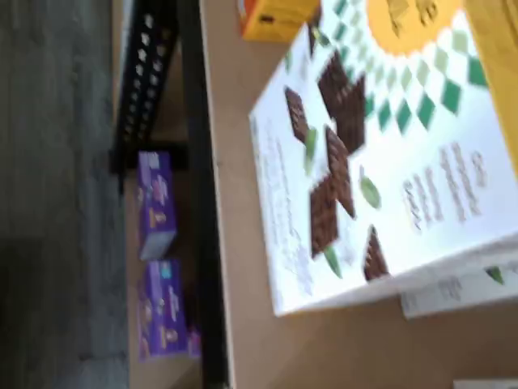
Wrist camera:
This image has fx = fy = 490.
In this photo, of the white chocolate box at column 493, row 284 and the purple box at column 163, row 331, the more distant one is the purple box.
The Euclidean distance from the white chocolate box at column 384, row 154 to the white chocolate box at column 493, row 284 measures 0.123 meters.
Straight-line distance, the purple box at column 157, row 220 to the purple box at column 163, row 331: 0.172 meters.
